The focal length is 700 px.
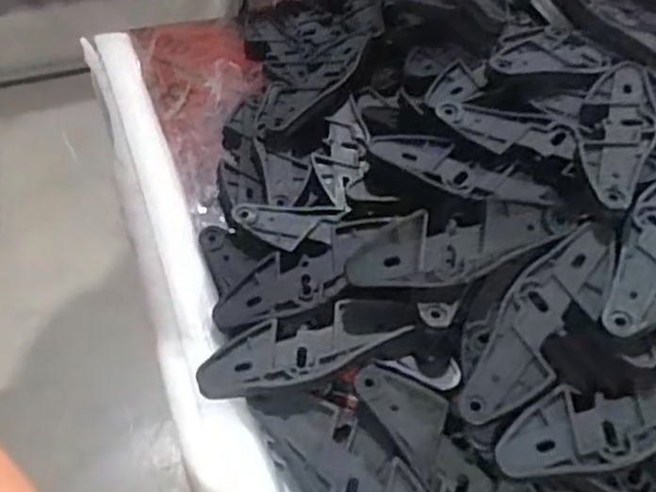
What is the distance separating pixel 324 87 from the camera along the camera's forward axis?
511mm

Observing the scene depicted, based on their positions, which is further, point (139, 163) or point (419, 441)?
point (139, 163)

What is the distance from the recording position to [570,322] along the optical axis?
0.383 metres

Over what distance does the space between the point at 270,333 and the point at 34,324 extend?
0.860 m

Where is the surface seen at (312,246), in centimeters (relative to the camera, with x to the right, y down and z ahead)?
(-1.0, 0.0, 43.0)

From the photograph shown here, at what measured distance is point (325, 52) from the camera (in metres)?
0.542

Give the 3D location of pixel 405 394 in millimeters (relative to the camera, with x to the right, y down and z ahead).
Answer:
(39, 76, 387)

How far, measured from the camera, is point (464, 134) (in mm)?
433

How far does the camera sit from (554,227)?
0.405m

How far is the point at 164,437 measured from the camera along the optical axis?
1.137 meters

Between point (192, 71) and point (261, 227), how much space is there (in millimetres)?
187

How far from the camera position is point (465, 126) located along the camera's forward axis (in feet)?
1.424

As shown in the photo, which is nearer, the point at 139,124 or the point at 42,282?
the point at 139,124

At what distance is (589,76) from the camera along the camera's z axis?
1.505 feet

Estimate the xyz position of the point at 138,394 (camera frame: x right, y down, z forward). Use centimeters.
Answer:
(-31.3, 24.1, 116.0)

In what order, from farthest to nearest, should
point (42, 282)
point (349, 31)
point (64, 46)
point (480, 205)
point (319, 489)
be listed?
point (64, 46) → point (42, 282) → point (349, 31) → point (480, 205) → point (319, 489)

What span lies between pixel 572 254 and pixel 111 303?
956mm

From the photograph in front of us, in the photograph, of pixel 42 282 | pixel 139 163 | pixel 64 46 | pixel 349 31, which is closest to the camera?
pixel 139 163

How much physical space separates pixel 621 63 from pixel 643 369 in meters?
0.200

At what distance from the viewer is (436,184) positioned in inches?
16.28

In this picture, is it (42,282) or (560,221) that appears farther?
(42,282)

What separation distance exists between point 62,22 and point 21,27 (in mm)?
117

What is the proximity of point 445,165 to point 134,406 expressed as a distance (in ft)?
2.875
